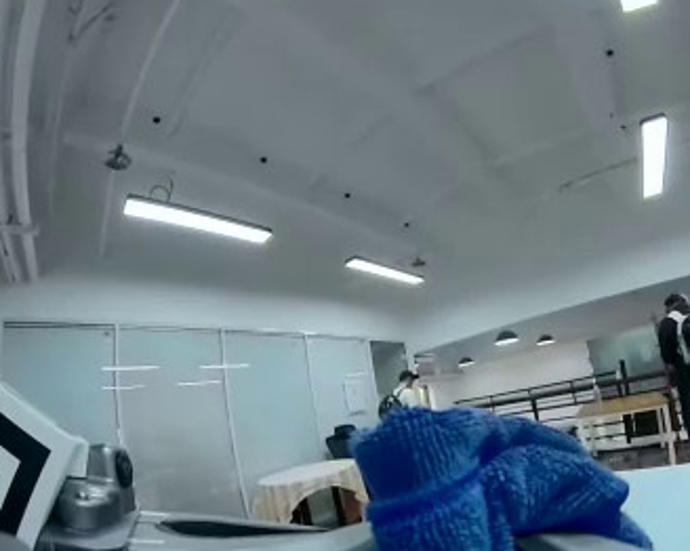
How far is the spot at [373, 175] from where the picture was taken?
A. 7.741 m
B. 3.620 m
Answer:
B. 3.620 m
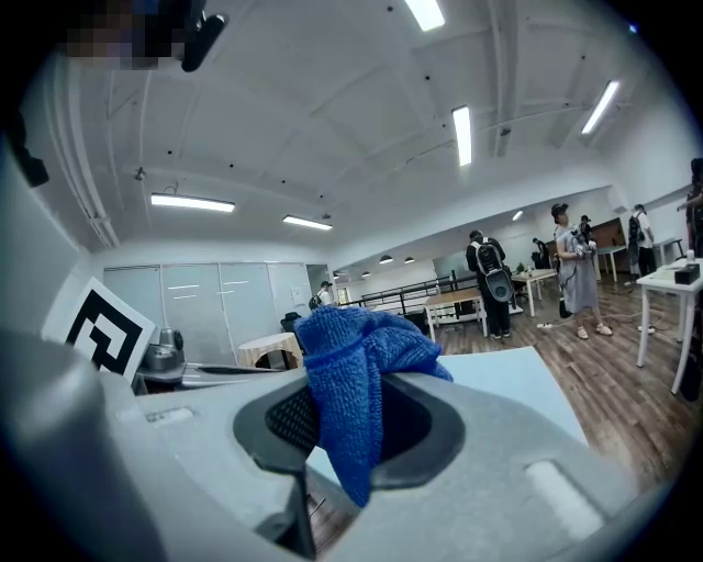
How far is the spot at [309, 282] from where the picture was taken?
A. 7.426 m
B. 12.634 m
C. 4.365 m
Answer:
C. 4.365 m
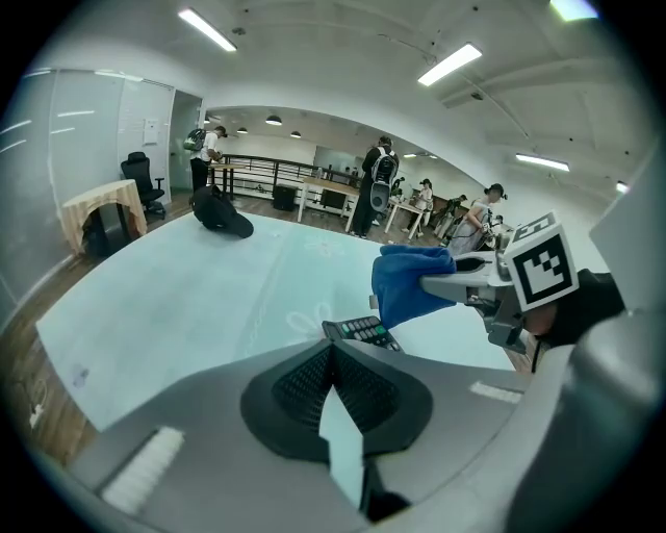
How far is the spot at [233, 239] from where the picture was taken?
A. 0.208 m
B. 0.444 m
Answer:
B. 0.444 m
